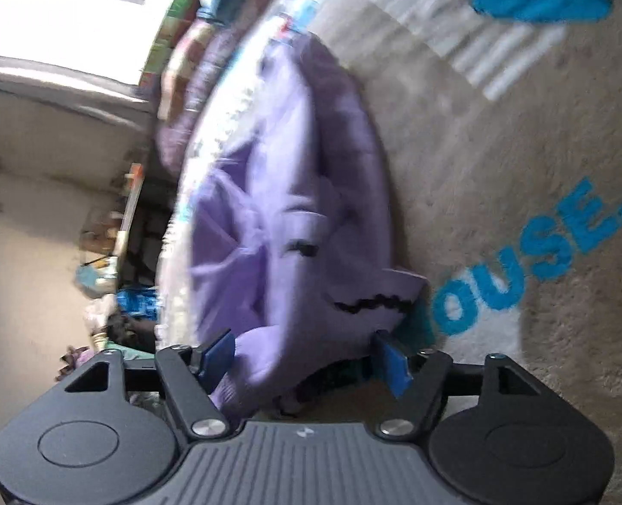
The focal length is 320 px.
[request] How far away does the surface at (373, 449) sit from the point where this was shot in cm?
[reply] 5.1cm.
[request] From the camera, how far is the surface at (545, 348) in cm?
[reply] 11.4cm.
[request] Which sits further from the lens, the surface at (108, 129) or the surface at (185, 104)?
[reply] The surface at (108, 129).
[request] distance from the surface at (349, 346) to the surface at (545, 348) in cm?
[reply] 9.6cm.
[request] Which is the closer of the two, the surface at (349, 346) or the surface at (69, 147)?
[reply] The surface at (349, 346).
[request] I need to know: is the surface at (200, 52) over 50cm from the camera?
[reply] Yep.
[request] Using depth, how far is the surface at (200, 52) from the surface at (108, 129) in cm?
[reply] 97.3cm.
